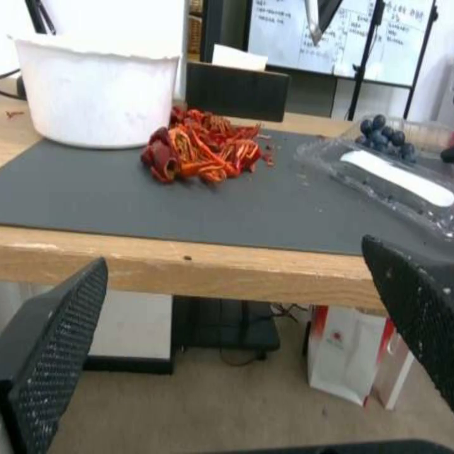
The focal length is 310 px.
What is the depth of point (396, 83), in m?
2.56
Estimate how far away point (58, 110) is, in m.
0.36
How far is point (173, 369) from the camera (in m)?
1.16
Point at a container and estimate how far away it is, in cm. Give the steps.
Location: (99, 93)
Edge pixels: (25, 86), (171, 98)
Apparent size = √((171 − 25)² + (98 − 86)²) = 146 px
Actual size ≈ 18.2 cm
Distance = focal length × actual size / apparent size = 310 × 18.2 / 146 = 38.6 cm
